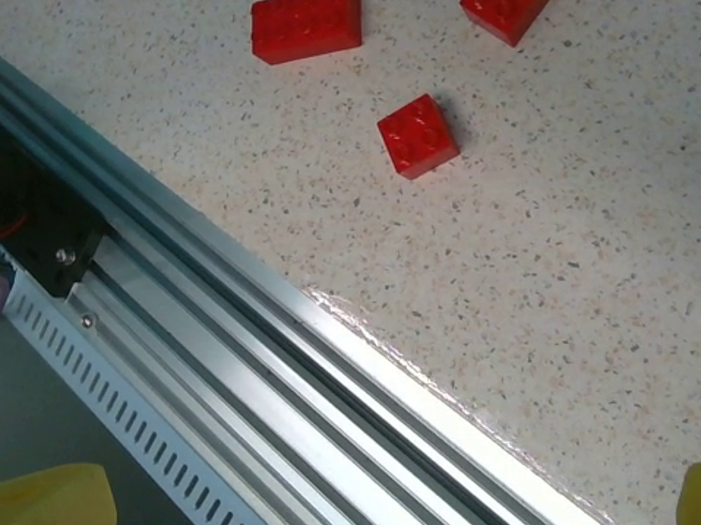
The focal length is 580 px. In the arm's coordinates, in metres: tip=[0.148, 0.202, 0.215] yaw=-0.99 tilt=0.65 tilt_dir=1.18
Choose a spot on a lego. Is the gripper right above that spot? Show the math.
Lego: pixel (313, 21)
Going straight down, the gripper lands at: (557, 372)
Gap right in the image ≈ -0.123 m
Gap up in the image ≈ 0.194 m
Image right, in the arm's axes = (cos(yaw), sin(yaw)) = (cos(-0.99), sin(-0.99)) = (0.549, -0.836)
Image up, in the arm's axes = (-sin(yaw), cos(yaw)) = (0.836, 0.549)
Move = gap right × image right + gap up × image up = -0.123 × (0.549, -0.836) + 0.194 × (0.836, 0.549) = (0.095, 0.209) m
Goal = tip + move = (0.148, 0.202) + (0.095, 0.209) = (0.243, 0.411) m
Length of the move = √(0.095² + 0.209²) = 0.230 m
Lined up (within 0.02 m)? 0.230 ≥ 0.02, so no
